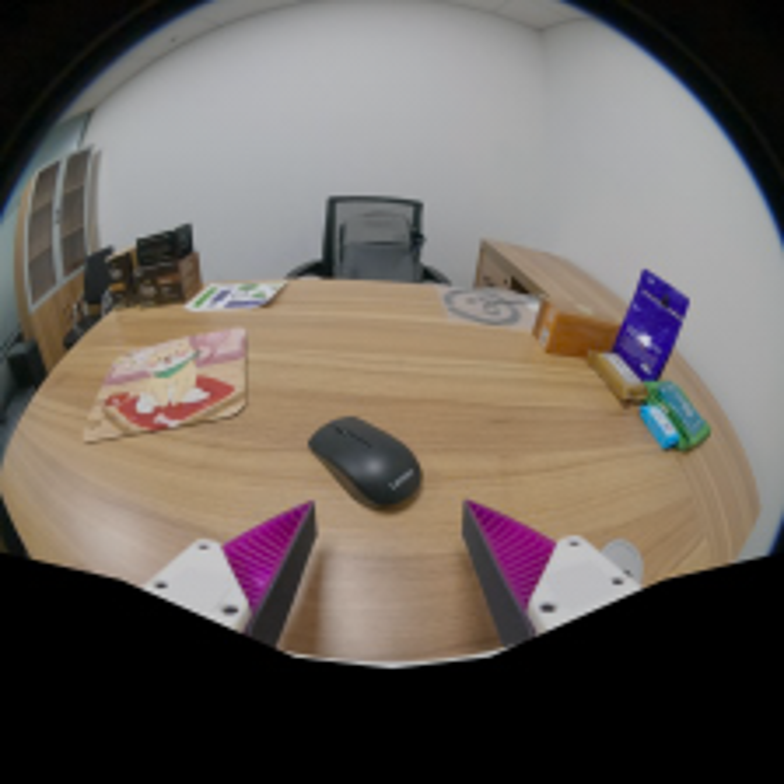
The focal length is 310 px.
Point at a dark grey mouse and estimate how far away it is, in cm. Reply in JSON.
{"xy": [372, 463], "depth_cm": 23.5}
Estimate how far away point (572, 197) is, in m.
1.105
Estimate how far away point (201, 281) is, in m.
0.579
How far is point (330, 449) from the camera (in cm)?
25.3
